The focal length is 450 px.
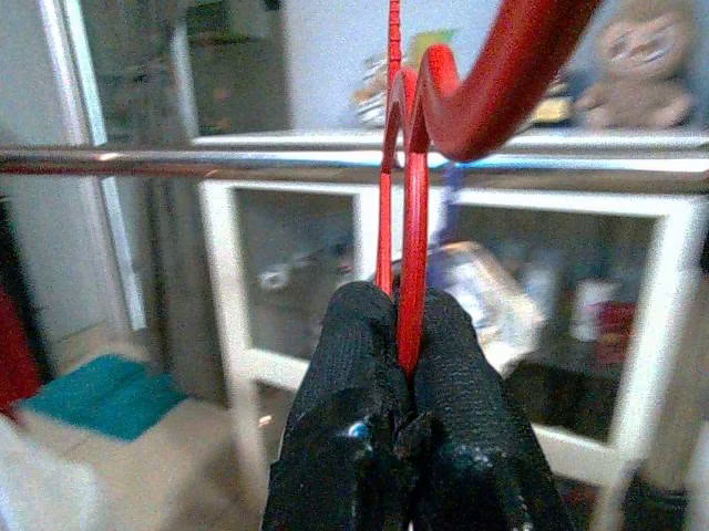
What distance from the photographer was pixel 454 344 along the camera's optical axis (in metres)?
0.072

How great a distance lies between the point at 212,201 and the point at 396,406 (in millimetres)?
747

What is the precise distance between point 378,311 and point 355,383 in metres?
0.018

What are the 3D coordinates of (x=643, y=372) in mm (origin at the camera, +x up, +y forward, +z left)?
(-125, 505, -331)

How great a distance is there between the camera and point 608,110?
0.668 metres

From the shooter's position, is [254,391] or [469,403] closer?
[469,403]

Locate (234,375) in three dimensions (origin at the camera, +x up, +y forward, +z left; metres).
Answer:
(-0.223, 0.877, 0.233)

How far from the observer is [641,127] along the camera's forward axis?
66.1 cm

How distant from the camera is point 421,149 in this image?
2.85 inches

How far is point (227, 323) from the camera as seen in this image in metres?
0.846

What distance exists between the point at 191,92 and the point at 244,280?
24.06 inches

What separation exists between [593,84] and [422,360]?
790mm

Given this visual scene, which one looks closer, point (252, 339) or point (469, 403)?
point (469, 403)

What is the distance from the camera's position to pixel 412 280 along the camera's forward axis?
0.237 feet

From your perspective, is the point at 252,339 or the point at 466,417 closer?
the point at 466,417

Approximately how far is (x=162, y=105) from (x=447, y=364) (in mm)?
1280

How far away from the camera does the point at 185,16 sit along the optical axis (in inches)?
40.97

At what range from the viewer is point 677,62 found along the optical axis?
0.613 m

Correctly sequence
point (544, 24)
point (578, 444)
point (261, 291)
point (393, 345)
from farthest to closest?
point (261, 291)
point (578, 444)
point (393, 345)
point (544, 24)

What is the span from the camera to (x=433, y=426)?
60 millimetres

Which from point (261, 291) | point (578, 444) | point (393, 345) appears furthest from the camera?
point (261, 291)

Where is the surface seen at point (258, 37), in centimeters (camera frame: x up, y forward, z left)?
(51.5, 101.4, 21.4)

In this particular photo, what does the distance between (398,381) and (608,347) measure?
0.604 metres
